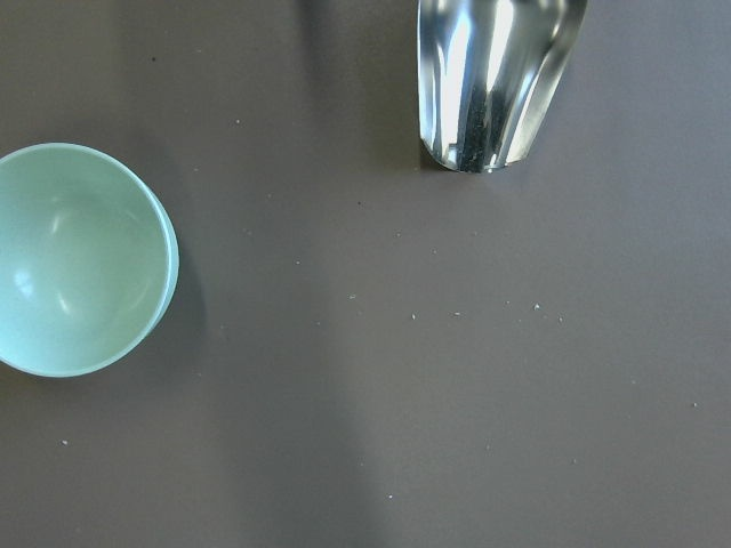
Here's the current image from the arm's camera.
the metal scoop at [498, 75] camera range ... 0.32 meters.
point [514, 203] camera depth ... 0.35 meters.
point [330, 356] distance from viewpoint ... 0.36 meters.
camera depth of point [15, 520] ... 0.37 meters.
true distance the metal scoop at [498, 75] to point [15, 520] ... 0.44 meters.
point [516, 194] depth (from camera) ... 0.35 meters.
depth to point [667, 38] ... 0.34 meters.
